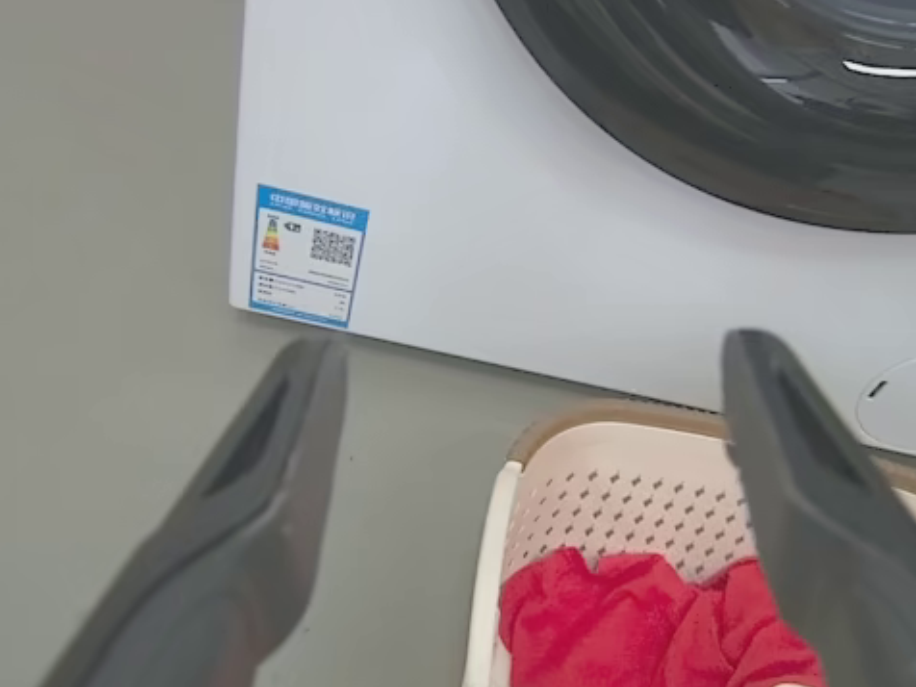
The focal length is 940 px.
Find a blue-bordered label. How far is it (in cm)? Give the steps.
Location: (308, 228)
Edges: (250, 246), (358, 268)
Size in the image = √((358 - 250)² + (268 - 246)²) = 110 px
Physical size ≈ 7.7 cm
Depth = focal length · physical size / size in the image = 940 · 7.7 / 110 = 65.8 cm
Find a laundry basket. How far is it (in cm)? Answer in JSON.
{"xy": [616, 483], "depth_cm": 57.0}
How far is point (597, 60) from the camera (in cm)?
50.8
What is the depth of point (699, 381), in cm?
70.3
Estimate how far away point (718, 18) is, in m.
0.492
